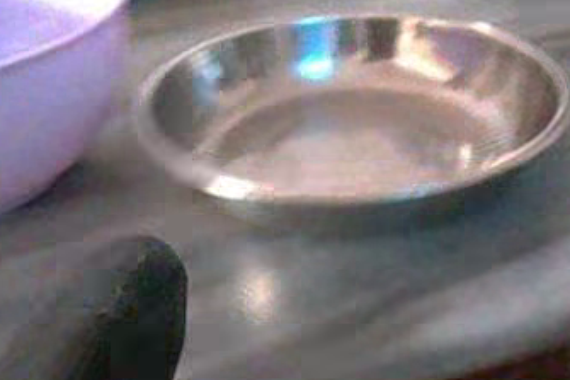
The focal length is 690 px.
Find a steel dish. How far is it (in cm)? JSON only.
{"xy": [353, 128], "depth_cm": 27.9}
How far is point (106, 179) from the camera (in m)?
0.26
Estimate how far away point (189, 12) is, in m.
0.41
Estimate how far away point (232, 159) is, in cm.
25.7
